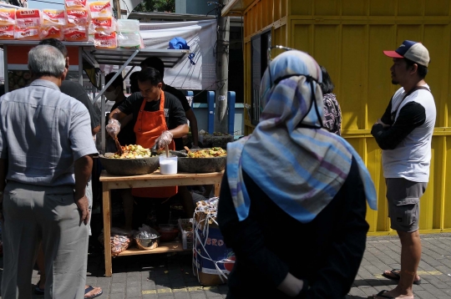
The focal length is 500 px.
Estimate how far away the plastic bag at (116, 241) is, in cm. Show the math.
Opposite edges: (111, 252), (132, 233)
Physical size ≈ 27.6 cm
Size in the image = sqrt((132 - 111)^2 + (252 - 233)^2) = 28 px
Distance from the camera = focal length * physical size / size in the image = 500 * 27.6 / 28 = 492.9 cm
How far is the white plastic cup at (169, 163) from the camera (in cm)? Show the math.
Opposite edges: (164, 154), (164, 174)
Physical size ≈ 19.5 cm
Size in the image = 174 - 154 = 20 px
Distance from the camera = focal length * physical size / size in the image = 500 * 19.5 / 20 = 487.5 cm
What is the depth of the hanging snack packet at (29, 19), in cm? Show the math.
Opposite edges: (16, 18), (40, 18)
Physical size ≈ 24.5 cm
Size in the image = 40 - 16 = 24 px
Distance from the camera = focal length * physical size / size in the image = 500 * 24.5 / 24 = 510.4 cm
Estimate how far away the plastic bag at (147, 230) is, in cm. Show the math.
Opposite edges: (136, 235), (159, 236)
Physical size ≈ 22.7 cm
Size in the image = sqrt((159 - 136)^2 + (236 - 235)^2) = 23 px
Distance from the camera = focal length * physical size / size in the image = 500 * 22.7 / 23 = 493.5 cm
